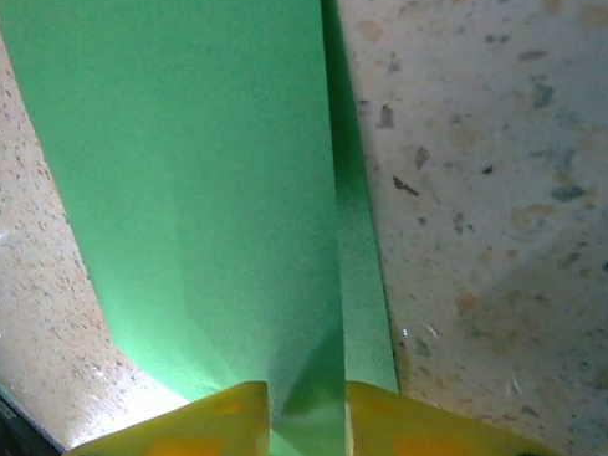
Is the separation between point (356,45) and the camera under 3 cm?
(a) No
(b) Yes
a

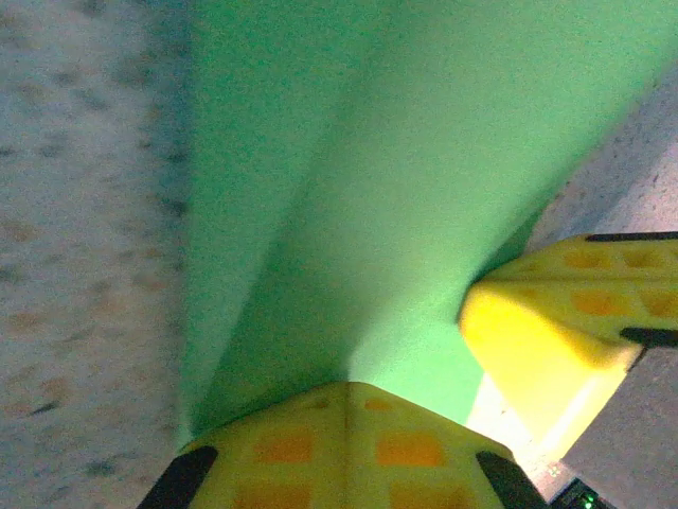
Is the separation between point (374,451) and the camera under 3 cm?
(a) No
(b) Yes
a

